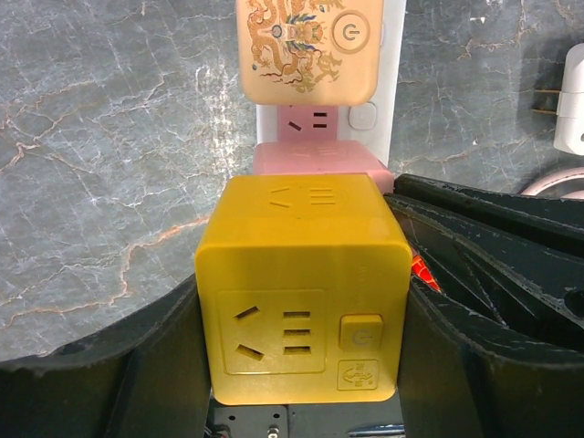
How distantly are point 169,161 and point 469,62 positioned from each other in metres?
0.201

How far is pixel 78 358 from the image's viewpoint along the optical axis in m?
0.065

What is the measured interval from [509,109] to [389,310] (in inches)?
8.07

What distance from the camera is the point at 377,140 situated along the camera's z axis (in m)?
0.214

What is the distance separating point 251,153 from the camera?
0.861ft

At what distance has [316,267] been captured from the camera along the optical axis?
0.105 metres

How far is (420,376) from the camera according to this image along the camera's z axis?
10.2cm

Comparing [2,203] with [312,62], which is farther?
[2,203]

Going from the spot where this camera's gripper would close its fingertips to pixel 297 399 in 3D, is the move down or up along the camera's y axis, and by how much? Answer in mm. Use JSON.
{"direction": "down", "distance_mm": 37}

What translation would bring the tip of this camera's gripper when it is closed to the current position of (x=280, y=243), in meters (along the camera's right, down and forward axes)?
(-0.008, -0.013, -0.046)

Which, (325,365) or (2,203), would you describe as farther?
(2,203)

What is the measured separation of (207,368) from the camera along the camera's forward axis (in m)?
0.120

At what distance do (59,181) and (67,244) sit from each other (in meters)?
0.049

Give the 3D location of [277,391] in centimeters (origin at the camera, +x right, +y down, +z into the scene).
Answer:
(-0.4, 5.3, 12.0)

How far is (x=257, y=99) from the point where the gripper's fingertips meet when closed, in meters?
0.071

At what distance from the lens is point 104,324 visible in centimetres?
32.2

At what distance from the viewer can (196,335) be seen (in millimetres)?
108

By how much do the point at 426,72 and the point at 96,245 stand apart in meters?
0.255

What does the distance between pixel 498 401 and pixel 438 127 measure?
22.3cm

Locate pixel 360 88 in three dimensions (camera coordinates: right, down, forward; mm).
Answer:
(27, -52, 155)

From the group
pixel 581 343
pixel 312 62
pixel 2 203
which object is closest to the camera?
pixel 581 343

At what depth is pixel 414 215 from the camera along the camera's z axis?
0.474 feet

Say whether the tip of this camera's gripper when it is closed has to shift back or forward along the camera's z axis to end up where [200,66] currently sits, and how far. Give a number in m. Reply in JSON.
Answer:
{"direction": "forward", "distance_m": 0.090}

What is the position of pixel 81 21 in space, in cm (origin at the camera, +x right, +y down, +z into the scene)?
(-12.0, -11.3, 22.9)

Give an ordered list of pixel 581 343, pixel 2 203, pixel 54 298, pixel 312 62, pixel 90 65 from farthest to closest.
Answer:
pixel 54 298 > pixel 2 203 > pixel 90 65 > pixel 312 62 > pixel 581 343

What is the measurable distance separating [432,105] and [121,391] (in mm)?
240

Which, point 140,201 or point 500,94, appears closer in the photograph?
point 500,94
